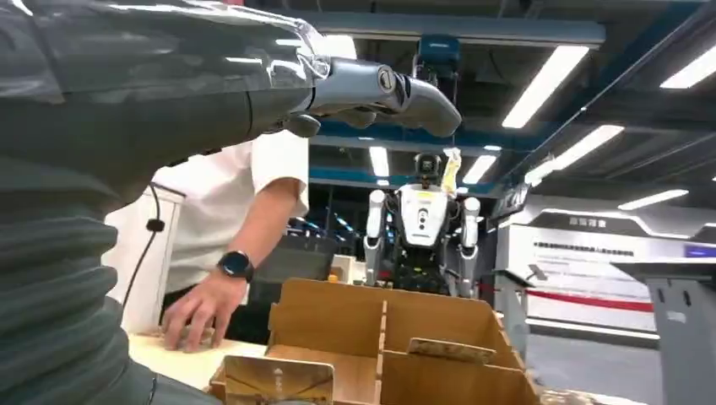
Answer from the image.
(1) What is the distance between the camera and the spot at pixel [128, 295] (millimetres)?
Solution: ~593 millimetres
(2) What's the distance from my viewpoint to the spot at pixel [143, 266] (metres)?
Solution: ~0.625 metres
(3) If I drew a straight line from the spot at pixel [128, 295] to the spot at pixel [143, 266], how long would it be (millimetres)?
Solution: ~54 millimetres
